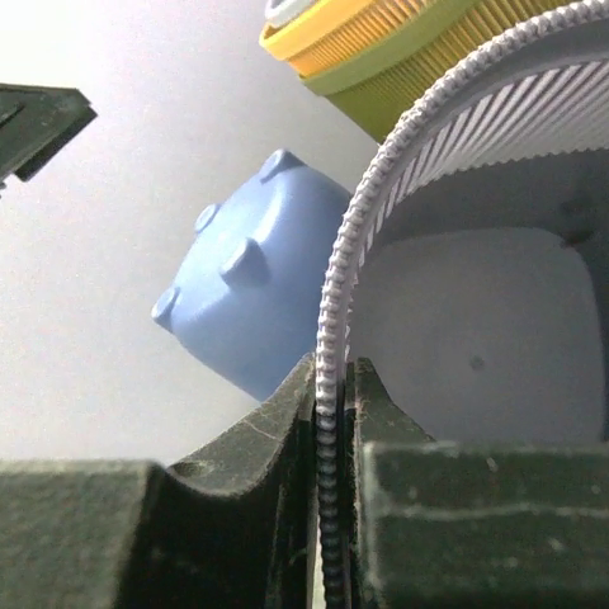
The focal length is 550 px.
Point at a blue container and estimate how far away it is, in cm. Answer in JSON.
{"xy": [236, 307], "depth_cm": 42.6}
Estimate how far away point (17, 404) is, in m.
0.704
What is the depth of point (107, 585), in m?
0.029
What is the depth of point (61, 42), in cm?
67.5
